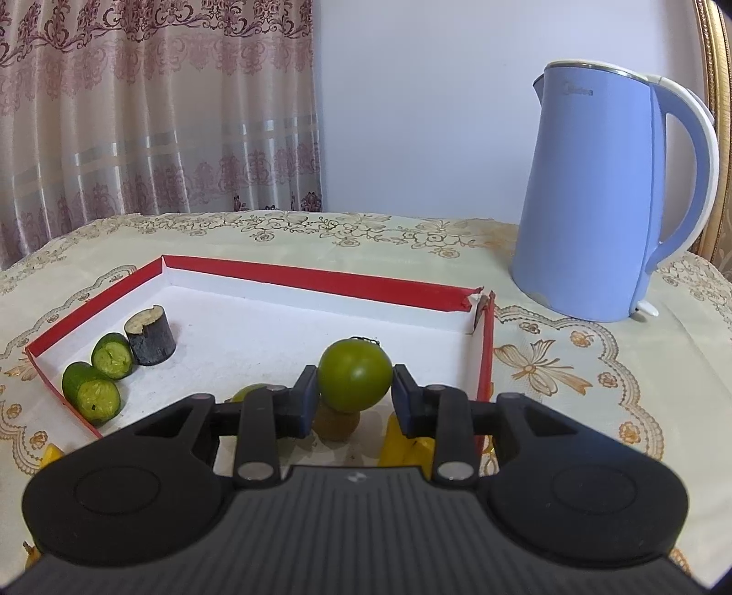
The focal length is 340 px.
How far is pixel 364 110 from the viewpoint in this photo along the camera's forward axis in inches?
40.76

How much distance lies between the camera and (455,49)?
2.456ft

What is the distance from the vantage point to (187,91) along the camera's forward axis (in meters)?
0.792

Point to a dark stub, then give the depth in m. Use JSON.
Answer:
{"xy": [150, 336], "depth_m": 0.208}

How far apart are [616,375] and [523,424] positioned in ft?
0.660

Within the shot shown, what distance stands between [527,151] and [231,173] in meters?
0.914

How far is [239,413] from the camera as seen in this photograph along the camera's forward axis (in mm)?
86

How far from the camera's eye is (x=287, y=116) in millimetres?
1123

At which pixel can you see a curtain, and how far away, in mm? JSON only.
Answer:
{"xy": [137, 114], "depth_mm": 750}

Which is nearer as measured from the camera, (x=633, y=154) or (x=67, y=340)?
(x=633, y=154)

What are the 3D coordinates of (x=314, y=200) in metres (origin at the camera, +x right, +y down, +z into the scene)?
(-0.165, -0.367, 1.333)

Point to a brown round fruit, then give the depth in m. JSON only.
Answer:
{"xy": [336, 423], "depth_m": 0.161}

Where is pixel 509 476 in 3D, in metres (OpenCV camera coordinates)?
(0.028, 0.034, 0.051)

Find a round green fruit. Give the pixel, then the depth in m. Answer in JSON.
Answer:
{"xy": [354, 382], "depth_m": 0.128}

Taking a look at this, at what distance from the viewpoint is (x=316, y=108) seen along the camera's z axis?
1156 mm

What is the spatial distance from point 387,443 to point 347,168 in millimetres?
1173

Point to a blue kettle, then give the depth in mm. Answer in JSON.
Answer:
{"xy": [603, 196], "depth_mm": 221}

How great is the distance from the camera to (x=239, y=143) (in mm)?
1041

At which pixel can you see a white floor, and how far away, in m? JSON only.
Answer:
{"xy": [256, 330], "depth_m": 0.256}

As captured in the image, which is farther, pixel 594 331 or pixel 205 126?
pixel 205 126

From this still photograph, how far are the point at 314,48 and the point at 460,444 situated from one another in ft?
4.481

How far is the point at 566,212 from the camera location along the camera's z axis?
0.250 m

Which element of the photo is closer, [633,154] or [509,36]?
[633,154]
